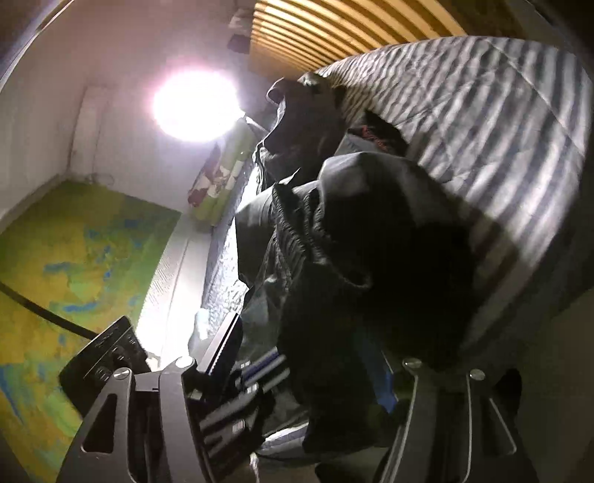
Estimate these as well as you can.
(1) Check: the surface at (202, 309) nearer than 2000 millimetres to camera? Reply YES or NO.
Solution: YES.
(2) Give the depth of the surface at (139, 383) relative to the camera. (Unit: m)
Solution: Roughly 0.061 metres.
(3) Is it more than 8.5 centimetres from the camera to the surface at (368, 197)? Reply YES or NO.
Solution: YES.
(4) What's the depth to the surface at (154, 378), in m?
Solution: Roughly 0.065 metres.
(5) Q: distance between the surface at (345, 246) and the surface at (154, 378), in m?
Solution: Roughly 0.111 metres.
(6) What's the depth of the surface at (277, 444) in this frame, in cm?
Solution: Roughly 21.8 centimetres.
